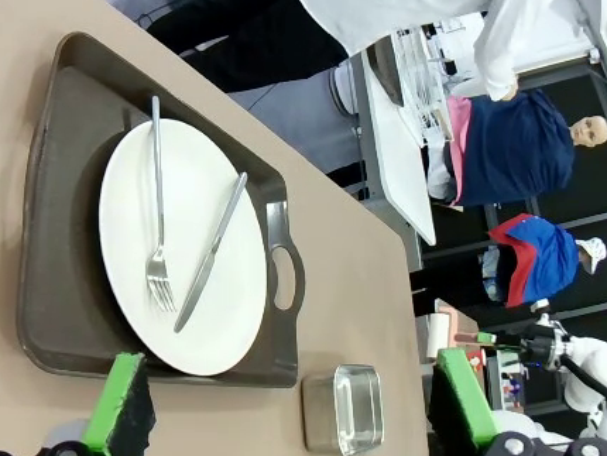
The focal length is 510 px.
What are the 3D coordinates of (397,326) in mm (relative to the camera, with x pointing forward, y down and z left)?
(1127, 222, -211)

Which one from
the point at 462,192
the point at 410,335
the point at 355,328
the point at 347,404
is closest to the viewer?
the point at 347,404

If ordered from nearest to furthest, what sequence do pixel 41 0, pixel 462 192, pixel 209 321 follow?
pixel 41 0 → pixel 209 321 → pixel 462 192

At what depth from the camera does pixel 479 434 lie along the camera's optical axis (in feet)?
0.34

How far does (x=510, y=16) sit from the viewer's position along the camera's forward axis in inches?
43.06

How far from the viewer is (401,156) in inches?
63.94

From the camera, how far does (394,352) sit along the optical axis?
3.517 feet

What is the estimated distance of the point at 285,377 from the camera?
23.59 inches

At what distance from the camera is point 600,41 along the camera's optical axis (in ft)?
13.68

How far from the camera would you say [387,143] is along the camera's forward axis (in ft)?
4.95

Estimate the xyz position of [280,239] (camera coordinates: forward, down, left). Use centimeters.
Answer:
(67.2, 1.5, 3.0)

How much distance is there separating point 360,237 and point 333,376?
1.390ft

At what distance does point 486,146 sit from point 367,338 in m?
1.59

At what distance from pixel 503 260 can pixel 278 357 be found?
2.81 meters

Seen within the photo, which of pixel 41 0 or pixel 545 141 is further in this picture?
pixel 545 141

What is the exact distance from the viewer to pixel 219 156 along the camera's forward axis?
570 mm

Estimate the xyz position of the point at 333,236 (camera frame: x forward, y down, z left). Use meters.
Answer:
(0.890, 0.015, -0.053)

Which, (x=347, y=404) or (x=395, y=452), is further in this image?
(x=395, y=452)

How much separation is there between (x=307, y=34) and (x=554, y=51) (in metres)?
4.29

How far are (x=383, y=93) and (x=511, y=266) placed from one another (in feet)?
6.31

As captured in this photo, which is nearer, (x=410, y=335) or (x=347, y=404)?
(x=347, y=404)

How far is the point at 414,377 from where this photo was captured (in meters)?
1.17

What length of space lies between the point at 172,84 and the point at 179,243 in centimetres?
19.0
